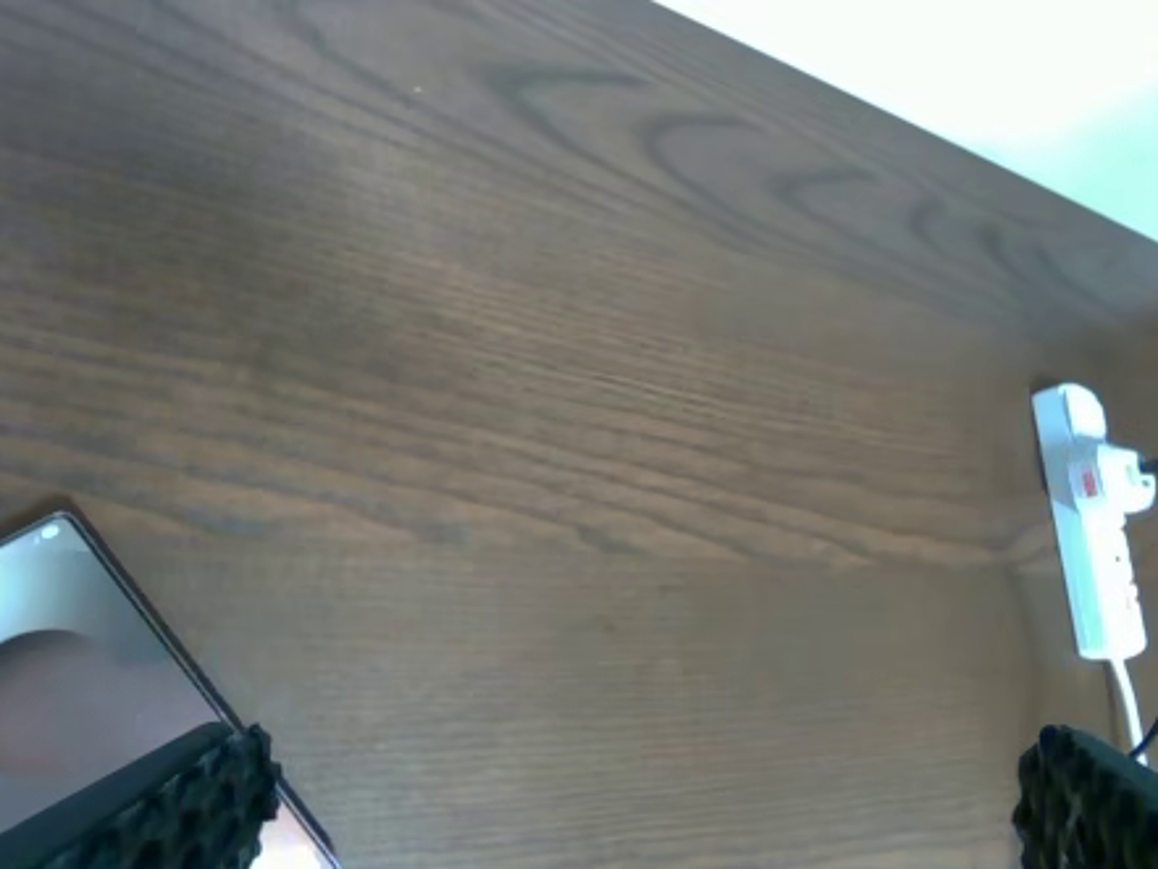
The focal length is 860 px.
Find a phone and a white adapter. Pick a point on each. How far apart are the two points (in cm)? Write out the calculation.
Phone: at (14, 678), depth ≈ 27.2 cm
White adapter: at (1093, 471), depth ≈ 60.5 cm
Offset across the image ≈ 52.6 cm
Depth offset = 60.5 − 27.2 = 33.3 cm
Distance = √(offset across the image² + depth offset²) = √(52.6² + 33.3²) = 62.3 cm
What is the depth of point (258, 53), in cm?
37.6
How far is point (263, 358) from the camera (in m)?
0.347
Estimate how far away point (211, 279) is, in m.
0.343
